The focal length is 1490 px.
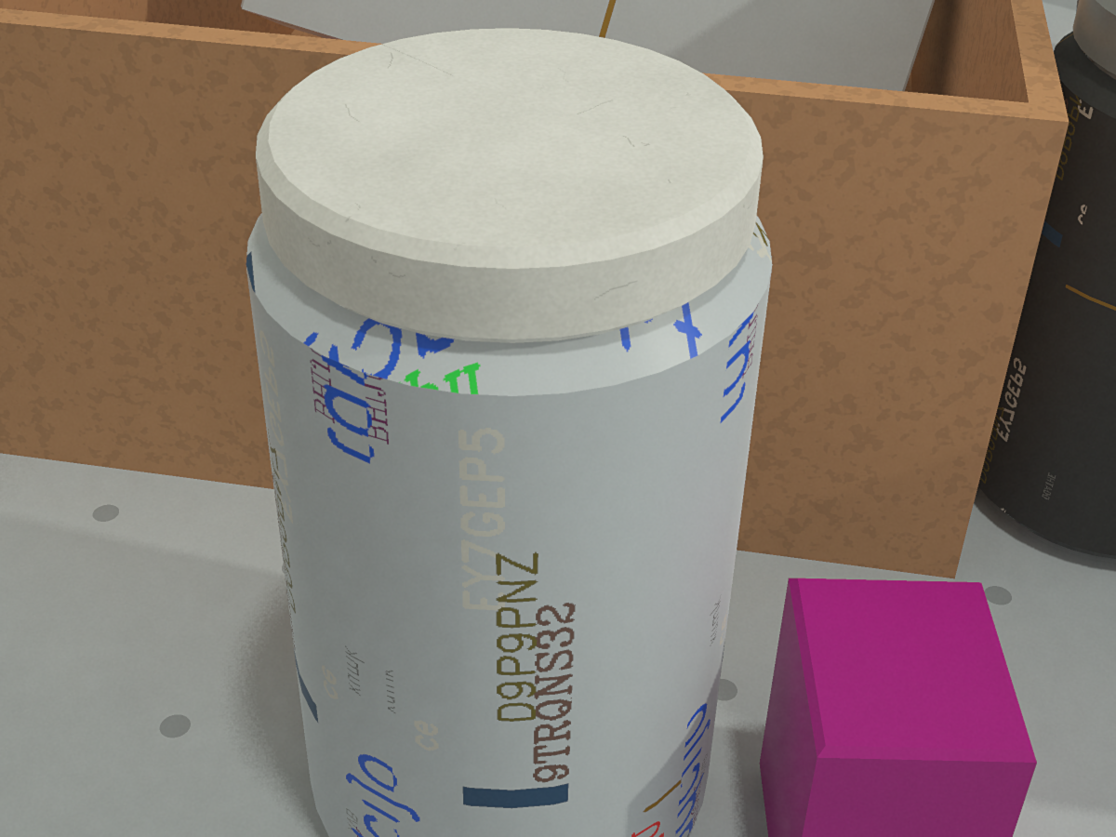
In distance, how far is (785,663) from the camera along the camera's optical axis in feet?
0.917

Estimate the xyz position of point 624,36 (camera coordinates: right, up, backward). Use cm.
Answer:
(2.0, 11.2, -43.8)

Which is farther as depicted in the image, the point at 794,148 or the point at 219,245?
the point at 219,245

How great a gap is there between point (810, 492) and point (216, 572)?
142 millimetres

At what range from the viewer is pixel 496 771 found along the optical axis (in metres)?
0.247

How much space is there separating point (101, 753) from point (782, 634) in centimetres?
14.3

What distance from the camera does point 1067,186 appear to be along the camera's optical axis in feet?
1.050

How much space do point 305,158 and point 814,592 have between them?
0.409ft

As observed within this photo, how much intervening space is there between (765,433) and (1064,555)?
0.086 m

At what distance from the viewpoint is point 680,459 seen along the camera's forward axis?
0.219 metres

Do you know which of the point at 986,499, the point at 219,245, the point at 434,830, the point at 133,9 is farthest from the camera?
the point at 133,9

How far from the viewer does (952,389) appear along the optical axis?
0.326 metres

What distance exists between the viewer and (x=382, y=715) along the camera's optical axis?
0.247 m

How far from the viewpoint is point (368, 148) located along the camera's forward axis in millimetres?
213

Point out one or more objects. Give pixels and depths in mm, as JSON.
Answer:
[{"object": "jar", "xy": [509, 425], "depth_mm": 203}]

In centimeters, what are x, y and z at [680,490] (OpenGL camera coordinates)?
(1.8, -1.1, -22.3)

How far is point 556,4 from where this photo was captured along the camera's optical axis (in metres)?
0.437

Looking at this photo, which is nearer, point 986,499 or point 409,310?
point 409,310
